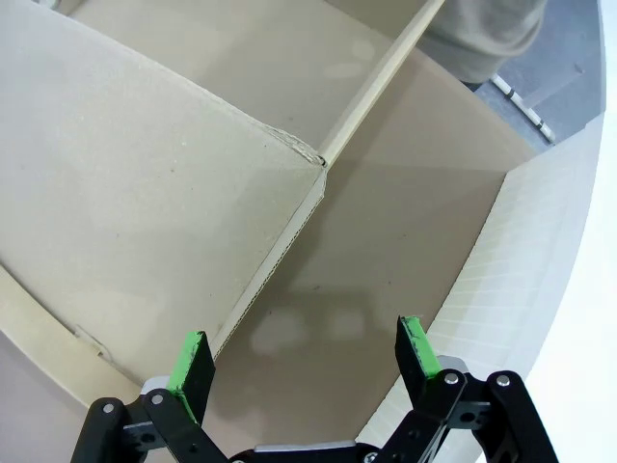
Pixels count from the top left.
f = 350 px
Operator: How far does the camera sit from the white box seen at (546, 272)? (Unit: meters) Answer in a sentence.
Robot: Along the camera's viewing axis, the white box seen at (546, 272) is 0.17 m out.
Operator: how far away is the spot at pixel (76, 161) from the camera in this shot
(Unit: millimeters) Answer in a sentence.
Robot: The spot at pixel (76, 161) has a depth from the camera of 164 mm.
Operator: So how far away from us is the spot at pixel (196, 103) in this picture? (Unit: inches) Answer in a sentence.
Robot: Relative to the camera, the spot at pixel (196, 103) sits at a depth of 6 in.
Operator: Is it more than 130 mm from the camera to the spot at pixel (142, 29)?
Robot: Yes
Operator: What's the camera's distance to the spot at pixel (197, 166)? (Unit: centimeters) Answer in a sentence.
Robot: The z-distance from the camera to the spot at pixel (197, 166) is 15 cm.
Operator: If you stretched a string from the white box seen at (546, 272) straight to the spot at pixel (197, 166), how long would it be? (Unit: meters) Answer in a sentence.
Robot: The vector from the white box seen at (546, 272) to the spot at pixel (197, 166) has a length of 0.20 m.
